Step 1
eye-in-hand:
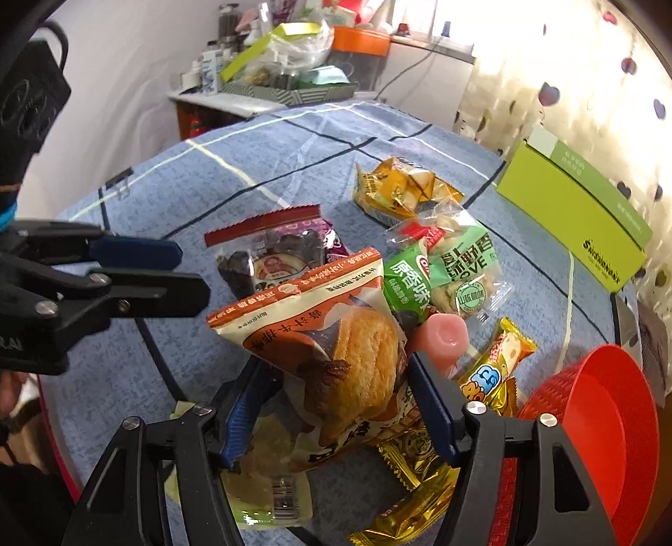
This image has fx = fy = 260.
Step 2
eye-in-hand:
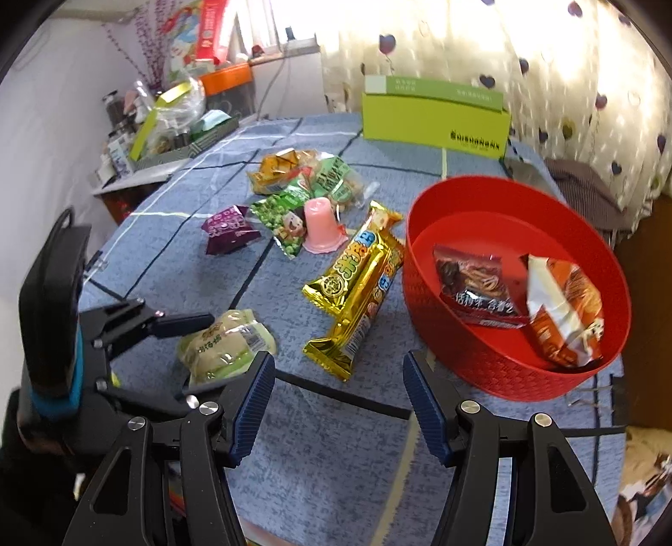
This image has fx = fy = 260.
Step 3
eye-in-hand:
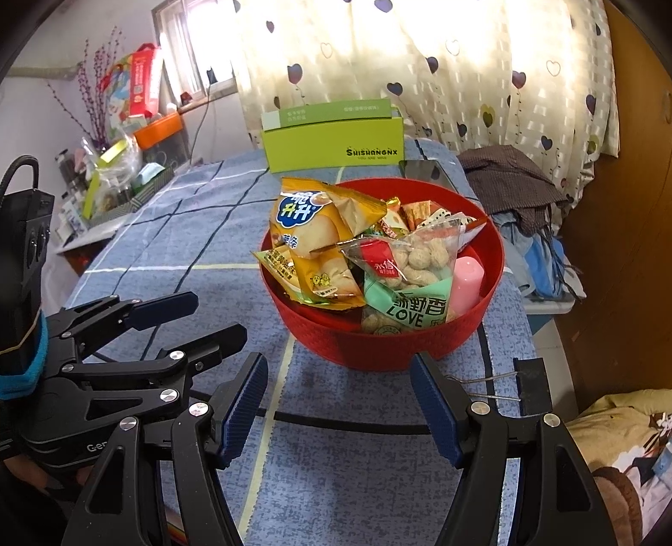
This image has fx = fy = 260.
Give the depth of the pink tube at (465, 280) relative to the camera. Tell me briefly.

The camera is 167 millimetres from the pink tube at (465, 280).

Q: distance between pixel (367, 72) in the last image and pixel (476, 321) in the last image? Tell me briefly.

approx 737 millimetres

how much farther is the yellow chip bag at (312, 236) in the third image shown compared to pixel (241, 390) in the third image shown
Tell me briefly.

I'd say 68 millimetres.

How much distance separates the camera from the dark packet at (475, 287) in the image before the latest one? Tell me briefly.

Approximately 158 millimetres.

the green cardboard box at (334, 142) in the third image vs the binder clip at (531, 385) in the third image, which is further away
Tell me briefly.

The green cardboard box sits farther back.

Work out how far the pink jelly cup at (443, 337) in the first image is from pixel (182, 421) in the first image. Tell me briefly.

Best guess: 119 millimetres.

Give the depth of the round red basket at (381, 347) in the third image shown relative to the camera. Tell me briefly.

Roughly 154 millimetres.

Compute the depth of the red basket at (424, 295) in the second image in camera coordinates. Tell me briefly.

It's roughly 153 millimetres from the lens.

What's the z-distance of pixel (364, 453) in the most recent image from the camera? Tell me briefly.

The camera is 140 millimetres from pixel (364, 453) in the most recent image.

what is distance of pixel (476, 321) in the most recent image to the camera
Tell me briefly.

Somewhere near 162 millimetres.

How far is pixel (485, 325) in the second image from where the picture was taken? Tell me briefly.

Maybe 171 millimetres.

